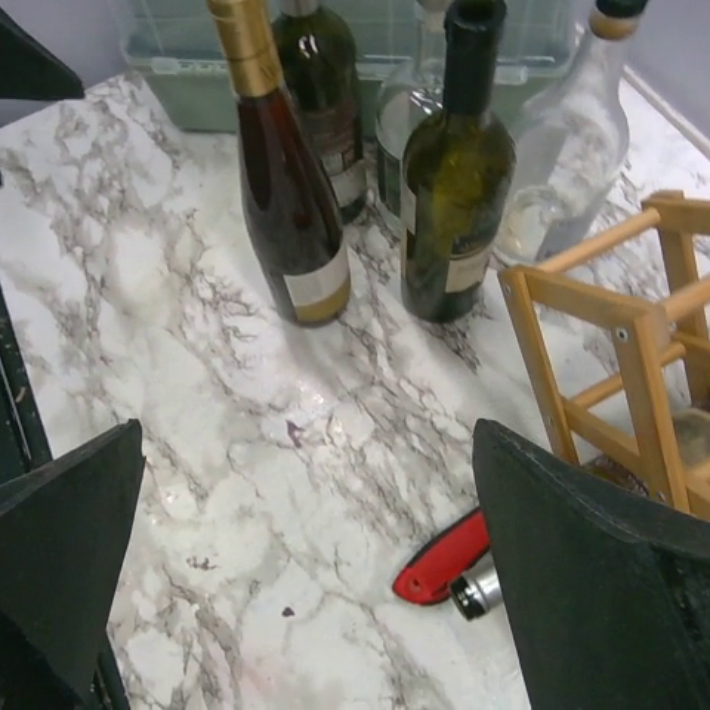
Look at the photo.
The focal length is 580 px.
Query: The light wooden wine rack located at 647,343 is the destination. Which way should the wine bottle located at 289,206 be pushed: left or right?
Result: right
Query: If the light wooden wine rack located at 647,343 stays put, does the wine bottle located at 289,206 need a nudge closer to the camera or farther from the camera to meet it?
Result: closer
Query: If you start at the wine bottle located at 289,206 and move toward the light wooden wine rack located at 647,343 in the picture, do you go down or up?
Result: down
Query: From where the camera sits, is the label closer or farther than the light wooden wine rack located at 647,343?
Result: farther
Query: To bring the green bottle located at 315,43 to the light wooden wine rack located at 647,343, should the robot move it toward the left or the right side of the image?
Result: right
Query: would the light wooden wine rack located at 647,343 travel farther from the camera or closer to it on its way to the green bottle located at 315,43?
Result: farther
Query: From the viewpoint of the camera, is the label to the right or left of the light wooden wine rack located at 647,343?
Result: left
